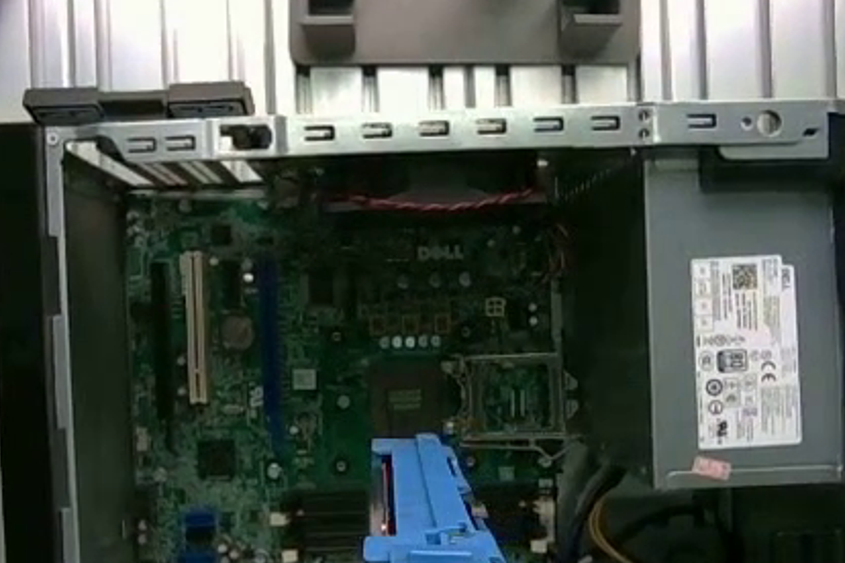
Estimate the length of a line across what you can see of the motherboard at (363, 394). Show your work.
Real size ≈ 24.7 cm
Edges: (134, 403), (571, 386)
Apparent size = √((571 − 134)² + (403 − 386)²) = 437 px
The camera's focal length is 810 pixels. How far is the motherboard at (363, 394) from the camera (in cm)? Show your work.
Distance from the camera = focal length × real size / apparent size = 810 × 24.7 / 437 = 45.8 cm
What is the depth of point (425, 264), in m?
0.464
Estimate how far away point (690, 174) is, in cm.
32.4
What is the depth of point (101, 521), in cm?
39.2
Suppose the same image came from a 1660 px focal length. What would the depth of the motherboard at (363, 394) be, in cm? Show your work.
Distance from the camera = focal length × real size / apparent size = 1660 × 24.7 / 437 = 93.8 cm
